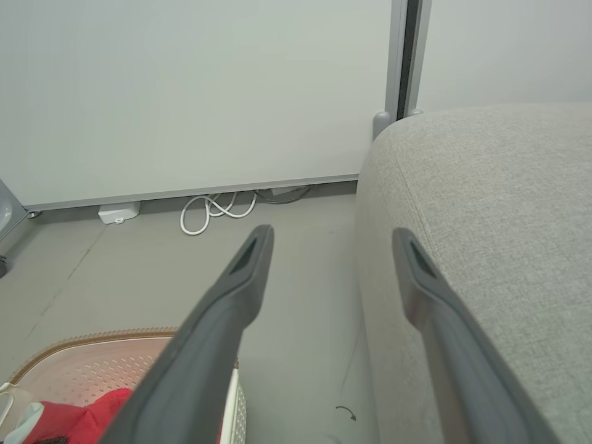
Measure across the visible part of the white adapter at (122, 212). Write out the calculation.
Physical size ≈ 9.8 cm
Edges: (99, 215), (138, 211)
Apparent size = sqrt((138 - 99)^2 + (215 - 211)^2) = 39 px
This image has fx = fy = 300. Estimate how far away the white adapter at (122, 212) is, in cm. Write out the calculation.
Depth = focal length * physical size / apparent size = 300 * 9.8 / 39 = 75.4 cm
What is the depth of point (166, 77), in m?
0.590
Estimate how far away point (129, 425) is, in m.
0.050
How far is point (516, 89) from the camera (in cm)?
67.3
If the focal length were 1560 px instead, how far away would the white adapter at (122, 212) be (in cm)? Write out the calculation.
Depth = focal length * physical size / apparent size = 1560 * 9.8 / 39 = 392.0 cm
